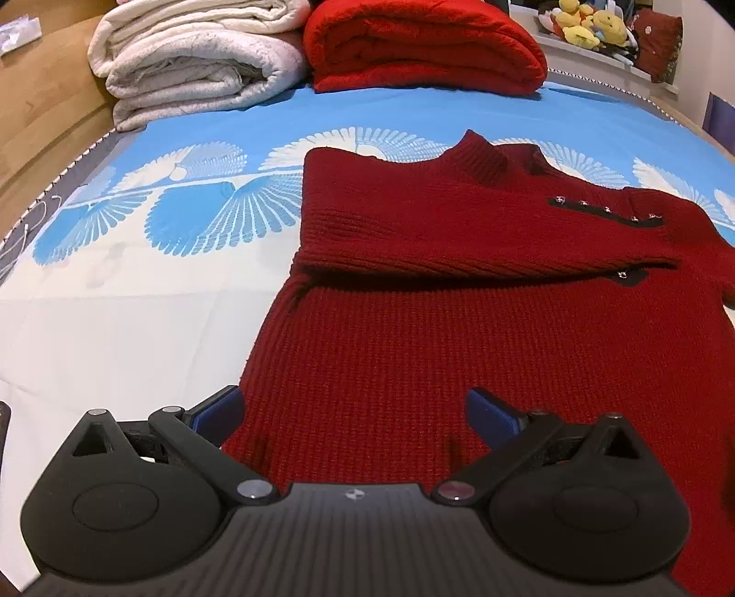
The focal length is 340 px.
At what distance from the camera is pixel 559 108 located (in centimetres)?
63.0

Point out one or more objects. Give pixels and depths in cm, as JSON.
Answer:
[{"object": "folded bright red blanket", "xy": [423, 46], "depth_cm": 58.4}, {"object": "dark red knitted sweater", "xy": [413, 331], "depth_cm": 24.4}, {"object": "folded white blanket", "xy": [193, 60], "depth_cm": 57.8}]

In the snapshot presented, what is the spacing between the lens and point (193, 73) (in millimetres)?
608

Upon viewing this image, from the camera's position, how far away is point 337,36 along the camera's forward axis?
565 mm

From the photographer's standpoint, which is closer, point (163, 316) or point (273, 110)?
point (163, 316)

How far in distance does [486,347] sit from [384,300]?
84mm

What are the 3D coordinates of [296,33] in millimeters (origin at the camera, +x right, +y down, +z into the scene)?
(-149, -658, 618)

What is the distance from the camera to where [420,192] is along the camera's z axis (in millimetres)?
320

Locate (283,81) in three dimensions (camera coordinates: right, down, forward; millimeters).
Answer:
(-163, -498, 622)

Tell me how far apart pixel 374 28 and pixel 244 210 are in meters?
0.528

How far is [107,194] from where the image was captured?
466 millimetres

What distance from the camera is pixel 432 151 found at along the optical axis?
1.457 feet

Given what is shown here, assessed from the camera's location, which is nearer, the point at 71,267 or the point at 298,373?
the point at 298,373

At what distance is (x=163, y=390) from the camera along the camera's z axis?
0.231 m

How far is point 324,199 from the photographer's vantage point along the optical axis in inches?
12.22

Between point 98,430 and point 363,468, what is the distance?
0.145 m

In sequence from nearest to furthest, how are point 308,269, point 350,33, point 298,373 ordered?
point 298,373 → point 308,269 → point 350,33

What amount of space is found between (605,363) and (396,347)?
0.520 ft
